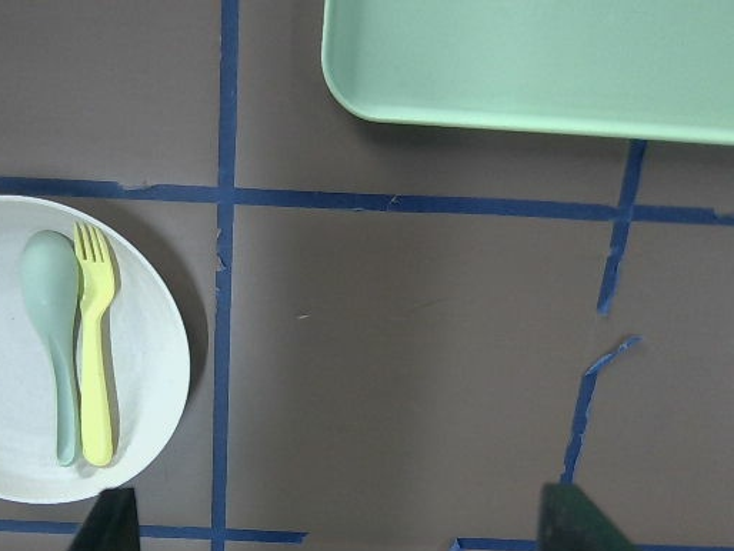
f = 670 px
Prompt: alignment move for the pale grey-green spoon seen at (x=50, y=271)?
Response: 16 cm to the left and 3 cm up

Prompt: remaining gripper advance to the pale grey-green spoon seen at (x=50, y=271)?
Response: 25 cm

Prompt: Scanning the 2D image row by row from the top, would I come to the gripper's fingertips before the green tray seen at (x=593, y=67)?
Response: no

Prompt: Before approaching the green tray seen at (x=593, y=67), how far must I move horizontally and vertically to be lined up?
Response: 15 cm to the right and 14 cm up

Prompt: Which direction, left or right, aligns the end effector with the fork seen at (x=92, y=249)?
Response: left

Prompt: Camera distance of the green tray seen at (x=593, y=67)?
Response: 38 cm

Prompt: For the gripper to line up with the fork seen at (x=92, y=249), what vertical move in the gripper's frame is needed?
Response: 4 cm up

